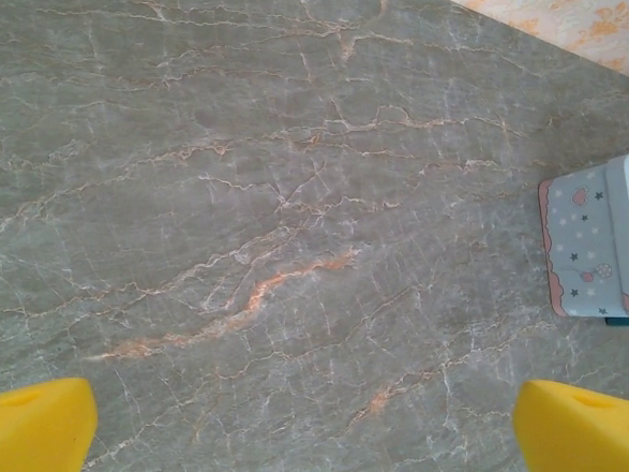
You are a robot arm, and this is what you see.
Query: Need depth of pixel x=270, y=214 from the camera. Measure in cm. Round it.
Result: about 28 cm
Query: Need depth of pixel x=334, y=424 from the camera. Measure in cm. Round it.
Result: about 27 cm
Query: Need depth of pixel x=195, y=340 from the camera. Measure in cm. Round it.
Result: about 24 cm
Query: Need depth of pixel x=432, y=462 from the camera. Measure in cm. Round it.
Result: about 30 cm
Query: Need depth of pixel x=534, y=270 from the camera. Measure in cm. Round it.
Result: about 38 cm
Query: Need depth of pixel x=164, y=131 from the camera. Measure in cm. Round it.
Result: about 26 cm
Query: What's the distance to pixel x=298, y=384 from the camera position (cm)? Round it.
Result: about 27 cm
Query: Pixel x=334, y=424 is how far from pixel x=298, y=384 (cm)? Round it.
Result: about 4 cm
